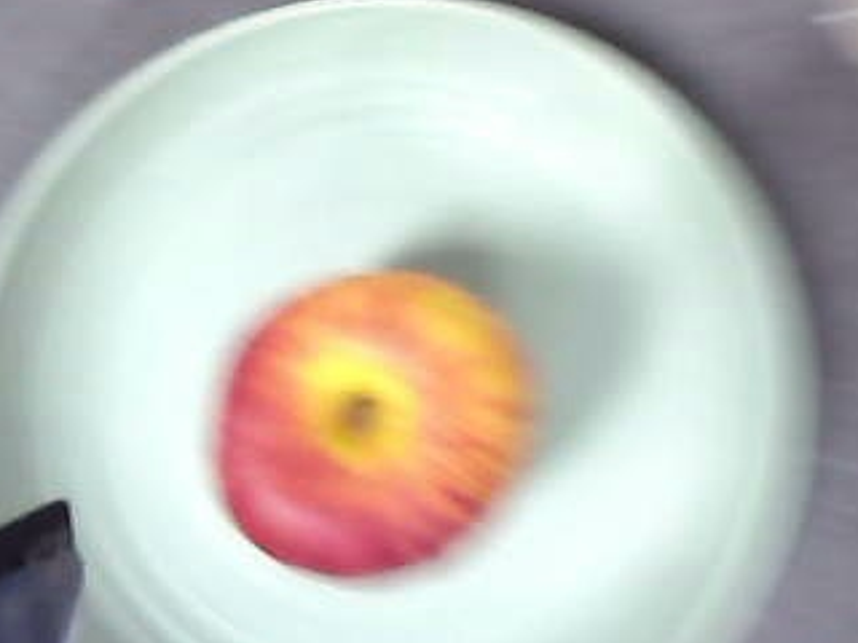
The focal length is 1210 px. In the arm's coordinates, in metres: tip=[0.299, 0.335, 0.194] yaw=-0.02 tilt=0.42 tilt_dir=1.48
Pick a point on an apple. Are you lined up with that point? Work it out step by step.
Apple: at (374, 430)
Spot straight below the gripper: (490, 454)
Offset right in the image ≈ -0.024 m
Offset up in the image ≈ 0.005 m
Image right, in the arm's axes = (cos(yaw), sin(yaw)) = (cos(-0.02), sin(-0.02)) = (1.000, -0.020)
Image up, in the arm's axes = (-sin(yaw), cos(yaw)) = (0.020, 1.000)
Move = offset right × image right + offset up × image up = -0.024 × (1.000, -0.020) + 0.005 × (0.020, 1.000) = (-0.024, 0.005) m
Target = tip + move = (0.299, 0.335) + (-0.024, 0.005) = (0.275, 0.340) m
Distance to move = √((-0.024)² + 0.005²) = 0.025 m
Lined up (within 0.02 m)? 0.025 ≥ 0.02, so no
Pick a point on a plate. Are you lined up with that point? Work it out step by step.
Plate: at (320, 140)
Spot straight below the gripper: (490, 454)
Offset right in the image ≈ -0.042 m
Offset up in the image ≈ 0.073 m
Image right, in the arm's axes = (cos(yaw), sin(yaw)) = (cos(-0.02), sin(-0.02)) = (1.000, -0.020)
Image up, in the arm's axes = (-sin(yaw), cos(yaw)) = (0.020, 1.000)
Move = offset right × image right + offset up × image up = -0.042 × (1.000, -0.020) + 0.073 × (0.020, 1.000) = (-0.041, 0.074) m
Target = tip + move = (0.299, 0.335) + (-0.041, 0.074) = (0.258, 0.409) m
Distance to move = √((-0.041)² + 0.074²) = 0.085 m
Lined up (within 0.02 m)? 0.085 ≥ 0.02, so no
